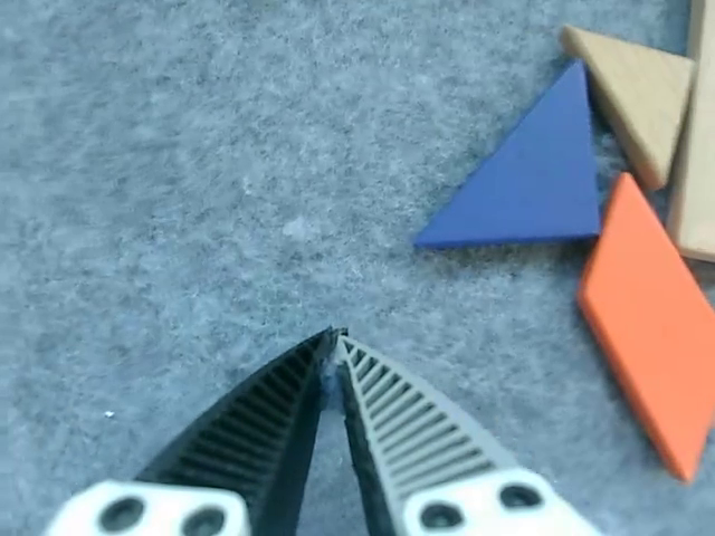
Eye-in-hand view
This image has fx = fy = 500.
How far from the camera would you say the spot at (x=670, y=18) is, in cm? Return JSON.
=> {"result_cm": 14}
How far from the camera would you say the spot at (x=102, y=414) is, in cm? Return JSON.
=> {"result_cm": 15}
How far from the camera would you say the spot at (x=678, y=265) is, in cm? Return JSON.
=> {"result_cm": 12}
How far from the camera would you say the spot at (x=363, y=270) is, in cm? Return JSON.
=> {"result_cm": 14}
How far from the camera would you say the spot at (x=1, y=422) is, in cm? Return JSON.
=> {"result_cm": 16}
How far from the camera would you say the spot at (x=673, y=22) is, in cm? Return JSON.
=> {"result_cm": 14}
